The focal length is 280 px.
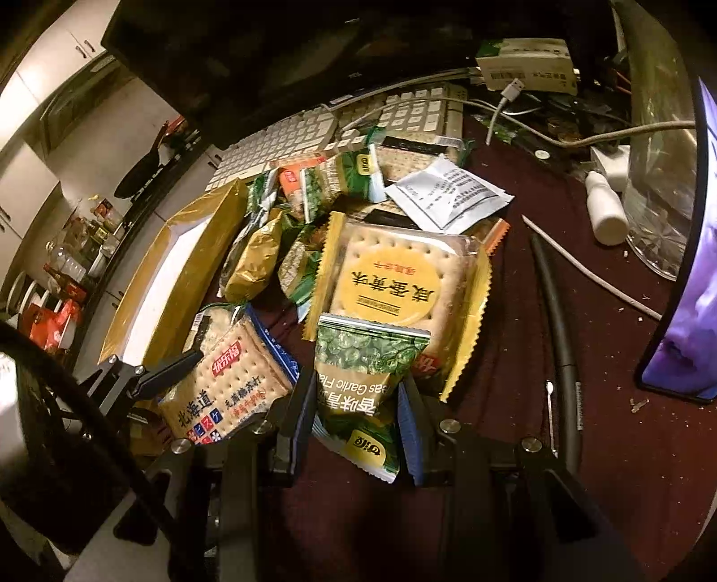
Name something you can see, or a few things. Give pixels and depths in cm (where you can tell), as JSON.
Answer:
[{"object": "small white bottle", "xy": [605, 211]}, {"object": "phone", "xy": [681, 287]}, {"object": "green garlic pea packet", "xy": [363, 381], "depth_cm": 10.4}, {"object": "open yellow-rimmed box", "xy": [179, 278], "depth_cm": 23.9}, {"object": "white keyboard", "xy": [314, 134], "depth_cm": 30.2}, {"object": "yellow round-label cracker pack", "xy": [390, 287], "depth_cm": 13.1}]

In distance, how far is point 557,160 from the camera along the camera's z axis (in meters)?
0.14

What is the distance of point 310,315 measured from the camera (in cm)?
16.7

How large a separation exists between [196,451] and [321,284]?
0.12 meters

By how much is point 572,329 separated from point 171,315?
314 mm

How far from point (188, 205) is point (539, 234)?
1.547 ft

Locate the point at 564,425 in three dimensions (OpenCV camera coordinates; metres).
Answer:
(0.086, 0.051, 0.082)

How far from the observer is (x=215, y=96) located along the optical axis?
0.33 meters

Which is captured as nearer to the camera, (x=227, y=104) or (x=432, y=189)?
(x=432, y=189)

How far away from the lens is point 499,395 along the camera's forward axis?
10.8 cm

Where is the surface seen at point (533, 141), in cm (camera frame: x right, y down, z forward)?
(14.2, -13.0, 15.9)

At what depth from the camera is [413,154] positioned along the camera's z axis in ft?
0.64

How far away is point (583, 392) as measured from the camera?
0.287ft

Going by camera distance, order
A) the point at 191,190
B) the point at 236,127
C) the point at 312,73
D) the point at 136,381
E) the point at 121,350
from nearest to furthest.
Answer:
the point at 136,381 → the point at 312,73 → the point at 121,350 → the point at 236,127 → the point at 191,190

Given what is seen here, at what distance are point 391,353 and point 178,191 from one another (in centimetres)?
123.2

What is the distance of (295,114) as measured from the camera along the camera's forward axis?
35.1cm

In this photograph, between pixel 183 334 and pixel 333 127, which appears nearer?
pixel 183 334

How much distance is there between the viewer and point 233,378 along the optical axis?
148mm
